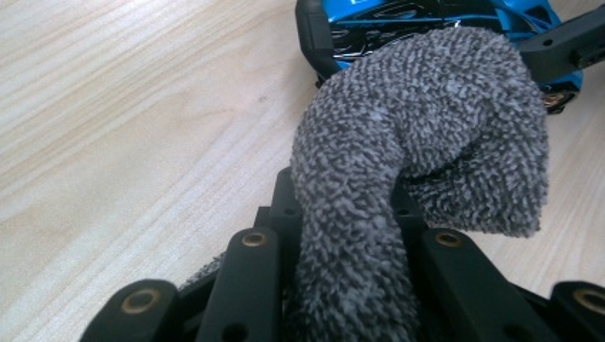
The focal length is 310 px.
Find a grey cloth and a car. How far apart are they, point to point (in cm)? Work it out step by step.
Grey cloth: pixel (427, 117), depth ≈ 7.6 cm
Car: pixel (347, 27), depth ≈ 13.1 cm
Gap in the image plane ≈ 4.9 cm
Depth gap = 13.1 - 7.6 = 5.5 cm
Straight-line distance = √(gap in the image plane² + depth gap²) = √(4.9² + 5.5²) = 7.4 cm
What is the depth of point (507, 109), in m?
0.074
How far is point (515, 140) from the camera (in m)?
0.076
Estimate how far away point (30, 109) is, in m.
0.131
